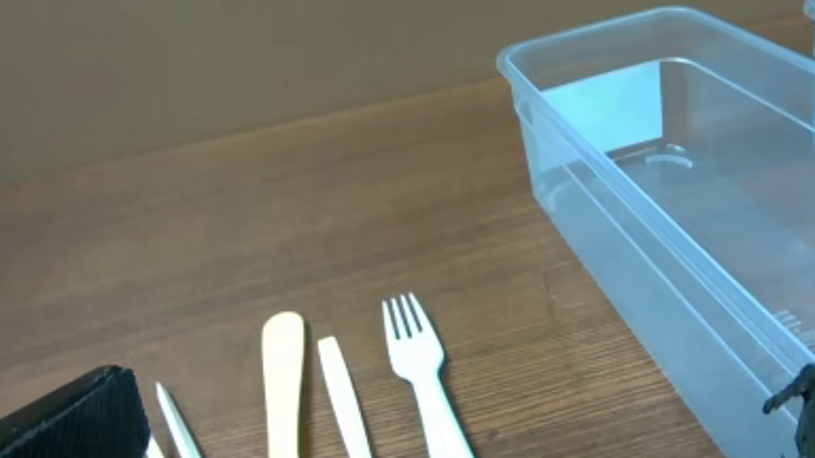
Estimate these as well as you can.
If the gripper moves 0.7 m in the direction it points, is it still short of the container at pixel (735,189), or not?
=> No
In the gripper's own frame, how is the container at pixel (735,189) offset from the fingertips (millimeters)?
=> Right 162 mm, down 134 mm, forward 304 mm
